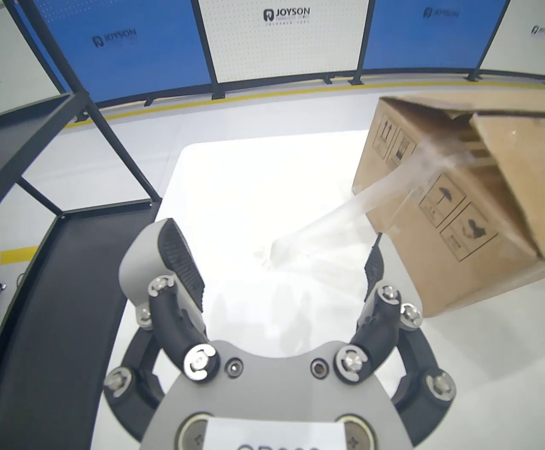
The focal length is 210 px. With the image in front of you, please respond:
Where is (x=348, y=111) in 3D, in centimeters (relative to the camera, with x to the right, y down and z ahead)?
(63.3, -102.9, 180.6)

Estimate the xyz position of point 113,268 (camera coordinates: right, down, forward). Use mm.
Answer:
(-447, 119, 536)

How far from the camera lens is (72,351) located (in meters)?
0.411

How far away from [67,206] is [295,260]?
65.56 inches

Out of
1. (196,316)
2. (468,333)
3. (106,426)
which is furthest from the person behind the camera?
(468,333)

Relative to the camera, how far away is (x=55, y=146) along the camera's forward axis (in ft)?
5.510

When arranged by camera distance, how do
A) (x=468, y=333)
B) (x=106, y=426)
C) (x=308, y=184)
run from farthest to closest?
(x=308, y=184)
(x=468, y=333)
(x=106, y=426)

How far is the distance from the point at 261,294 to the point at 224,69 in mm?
2394

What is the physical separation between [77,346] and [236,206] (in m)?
0.482

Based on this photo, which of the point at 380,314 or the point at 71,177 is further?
the point at 71,177

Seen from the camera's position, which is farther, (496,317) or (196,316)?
(496,317)

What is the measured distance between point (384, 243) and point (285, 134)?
1.703 m

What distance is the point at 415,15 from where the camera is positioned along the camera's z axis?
167.2 centimetres

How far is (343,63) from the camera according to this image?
1994mm

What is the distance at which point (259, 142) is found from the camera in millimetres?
491

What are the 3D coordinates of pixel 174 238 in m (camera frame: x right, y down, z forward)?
(-0.054, 0.007, 0.105)

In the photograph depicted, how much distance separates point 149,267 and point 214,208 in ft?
0.994

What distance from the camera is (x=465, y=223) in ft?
0.530

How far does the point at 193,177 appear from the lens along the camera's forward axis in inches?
17.03

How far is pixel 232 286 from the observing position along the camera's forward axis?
287 millimetres

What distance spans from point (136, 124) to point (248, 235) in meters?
2.276

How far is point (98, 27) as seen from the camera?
1.543m

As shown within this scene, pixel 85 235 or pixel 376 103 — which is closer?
pixel 85 235
